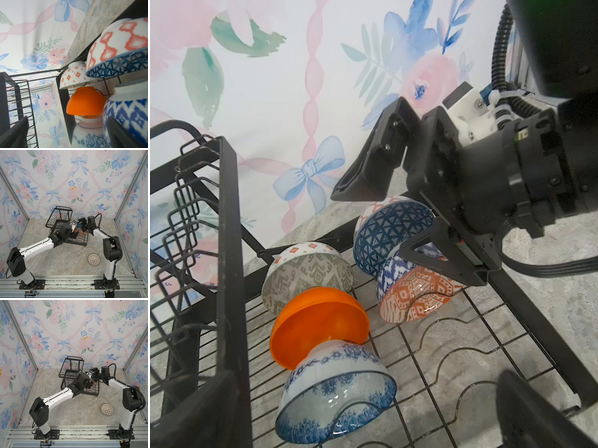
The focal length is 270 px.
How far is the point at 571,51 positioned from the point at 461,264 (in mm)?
129

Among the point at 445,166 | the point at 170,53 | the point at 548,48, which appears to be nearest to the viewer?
the point at 548,48

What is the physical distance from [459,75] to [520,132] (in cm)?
48.3

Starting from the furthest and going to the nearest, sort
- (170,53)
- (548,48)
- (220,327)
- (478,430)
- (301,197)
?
(301,197) → (170,53) → (478,430) → (220,327) → (548,48)

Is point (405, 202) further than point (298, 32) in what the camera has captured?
No

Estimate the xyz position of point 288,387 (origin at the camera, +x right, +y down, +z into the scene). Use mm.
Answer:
(-71, 126, 215)

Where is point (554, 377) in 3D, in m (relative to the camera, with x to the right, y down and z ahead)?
(0.188, 0.151, 0.284)

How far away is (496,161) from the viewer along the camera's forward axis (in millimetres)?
153

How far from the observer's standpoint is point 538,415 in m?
0.07

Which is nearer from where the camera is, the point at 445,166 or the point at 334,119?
the point at 445,166

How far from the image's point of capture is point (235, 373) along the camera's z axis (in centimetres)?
13.0

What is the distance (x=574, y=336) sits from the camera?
0.30m

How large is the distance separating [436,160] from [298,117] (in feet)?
1.10

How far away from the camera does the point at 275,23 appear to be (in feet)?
1.16

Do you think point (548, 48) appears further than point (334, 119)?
No

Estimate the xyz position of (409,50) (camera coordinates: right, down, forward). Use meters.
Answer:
(0.061, -0.278, 0.475)

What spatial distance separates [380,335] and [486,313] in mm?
133

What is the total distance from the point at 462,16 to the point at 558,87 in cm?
49.0

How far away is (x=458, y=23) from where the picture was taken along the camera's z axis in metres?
0.50

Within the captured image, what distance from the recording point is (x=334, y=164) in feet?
1.68

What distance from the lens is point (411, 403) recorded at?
299mm

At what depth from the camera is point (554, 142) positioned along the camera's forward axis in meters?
0.14

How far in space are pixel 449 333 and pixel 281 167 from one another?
1.163ft
